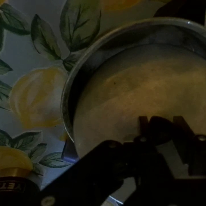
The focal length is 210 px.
The black tumbler at (8, 187) or the silver lid at (123, 97), farther from camera?
Answer: When the black tumbler at (8, 187) and the silver lid at (123, 97) are compared by camera distance, the farther is the black tumbler.
Say how far the silver lid at (123, 97) is from the dark knob at (160, 125). I need it in centimeters. No need to be exact.
Answer: The segment joining the silver lid at (123, 97) and the dark knob at (160, 125) has a length of 4 centimeters.
how much behind pixel (179, 69) is pixel (22, 164)
I need it in centimeters. No need to be exact.
Answer: The extra depth of pixel (22, 164) over pixel (179, 69) is 14 centimeters.
Distance of the dark knob at (160, 125) from the lens (centimeters)? No need to be exact.
Answer: Along the camera's viewing axis, the dark knob at (160, 125) is 16 centimeters out.
How far does the camera sit from pixel (126, 66) (centimeters)? No need to be exact.
Answer: The camera is separated from pixel (126, 66) by 18 centimeters.
Which is nearest the camera out of pixel (96, 130) and pixel (4, 144)?
Answer: Between pixel (96, 130) and pixel (4, 144), the one that comes first in depth is pixel (96, 130).
Of pixel (143, 125) and pixel (103, 71), which one is farther from the camera?
Answer: Given pixel (103, 71) and pixel (143, 125), the farther one from the lens is pixel (103, 71).
